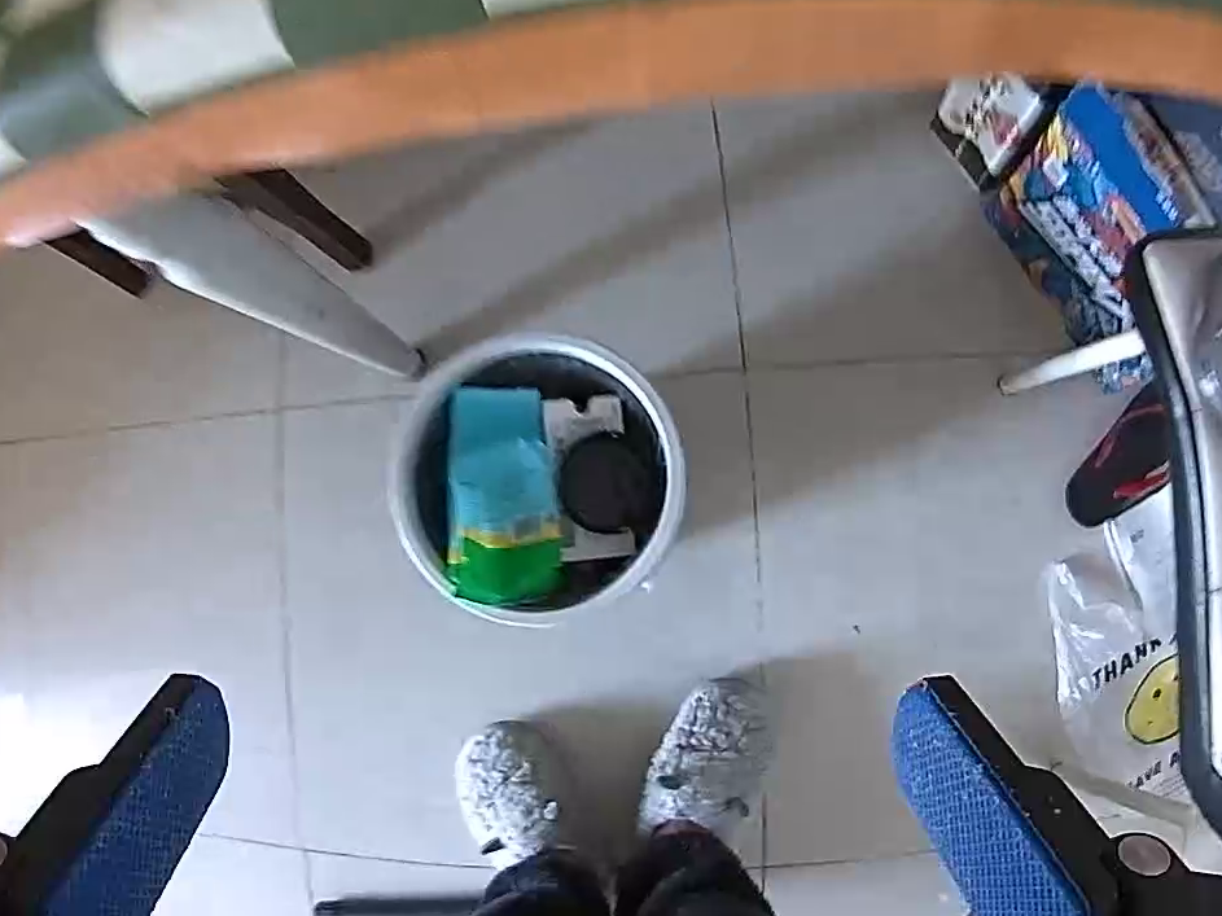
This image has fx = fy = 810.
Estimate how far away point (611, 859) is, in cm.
86.3
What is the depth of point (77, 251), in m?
0.907
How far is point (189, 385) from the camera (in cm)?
105.2
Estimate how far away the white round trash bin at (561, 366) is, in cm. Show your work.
Physical size ~ 24.6 cm
Opposite edges: (486, 342), (585, 609)
Apparent size = sqrt((585 - 486)**2 + (609 - 342)**2) = 285 px
Distance from the camera = focal length * physical size / apparent size = 810 * 24.6 / 285 = 69.9 cm
